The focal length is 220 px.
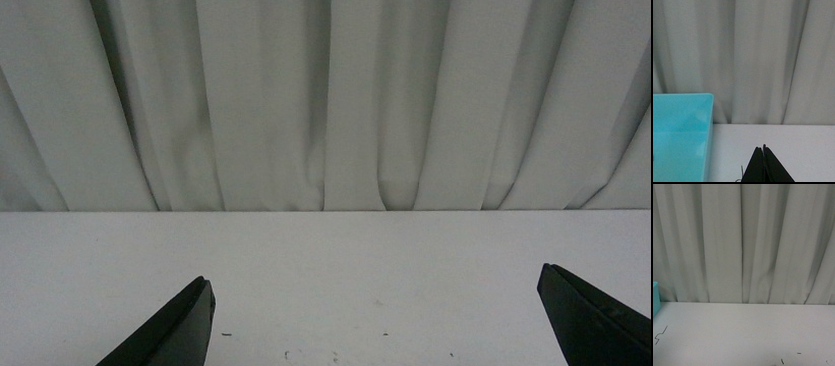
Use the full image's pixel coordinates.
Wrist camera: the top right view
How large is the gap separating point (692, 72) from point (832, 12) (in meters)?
0.284

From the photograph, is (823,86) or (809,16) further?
(823,86)

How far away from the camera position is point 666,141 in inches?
18.73

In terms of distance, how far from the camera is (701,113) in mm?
478

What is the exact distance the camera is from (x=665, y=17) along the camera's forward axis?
400mm

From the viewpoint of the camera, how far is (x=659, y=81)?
1.528ft

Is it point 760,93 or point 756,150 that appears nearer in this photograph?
point 756,150

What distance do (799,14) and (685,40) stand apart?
0.219 metres

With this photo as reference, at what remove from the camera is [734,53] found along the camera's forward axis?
0.437 meters

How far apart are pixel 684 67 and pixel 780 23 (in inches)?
8.16

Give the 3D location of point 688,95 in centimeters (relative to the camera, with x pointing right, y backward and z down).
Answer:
(-11.6, -45.5, 0.9)

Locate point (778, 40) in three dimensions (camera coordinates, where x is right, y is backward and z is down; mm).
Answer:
(67, -427, -96)

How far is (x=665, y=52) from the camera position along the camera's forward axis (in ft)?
1.455

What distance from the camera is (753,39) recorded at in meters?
0.418

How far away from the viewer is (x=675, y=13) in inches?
15.40

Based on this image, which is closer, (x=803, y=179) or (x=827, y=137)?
(x=803, y=179)

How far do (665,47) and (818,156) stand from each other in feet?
1.271

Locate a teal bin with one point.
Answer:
(657, 114)
